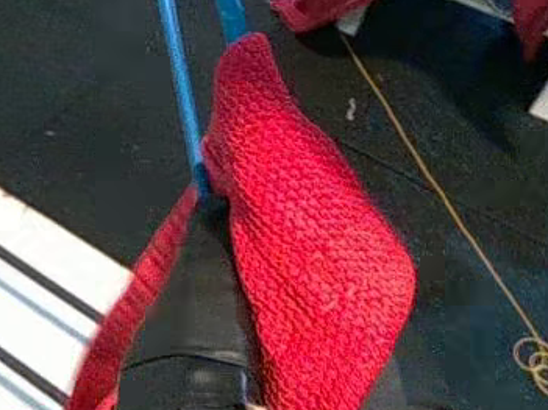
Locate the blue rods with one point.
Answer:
(166,17)

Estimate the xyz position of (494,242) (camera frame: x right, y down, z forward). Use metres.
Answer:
(0.354, 0.059, 1.096)

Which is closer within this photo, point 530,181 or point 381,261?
point 381,261

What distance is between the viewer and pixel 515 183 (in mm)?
1195

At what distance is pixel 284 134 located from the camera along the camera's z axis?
71mm

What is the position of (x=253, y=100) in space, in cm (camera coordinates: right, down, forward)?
(-0.3, -1.2, 7.3)

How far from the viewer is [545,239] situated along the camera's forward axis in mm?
1120

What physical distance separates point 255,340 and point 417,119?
124.0 cm

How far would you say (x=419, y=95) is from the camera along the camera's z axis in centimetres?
130.5

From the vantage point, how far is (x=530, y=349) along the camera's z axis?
98.2cm

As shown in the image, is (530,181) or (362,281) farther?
(530,181)

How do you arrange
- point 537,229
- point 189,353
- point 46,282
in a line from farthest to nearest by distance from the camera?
point 537,229
point 46,282
point 189,353

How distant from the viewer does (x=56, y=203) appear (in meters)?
0.98

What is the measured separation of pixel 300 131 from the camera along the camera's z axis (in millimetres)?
72

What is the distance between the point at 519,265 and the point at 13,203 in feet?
2.67

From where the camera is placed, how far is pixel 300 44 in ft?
4.42
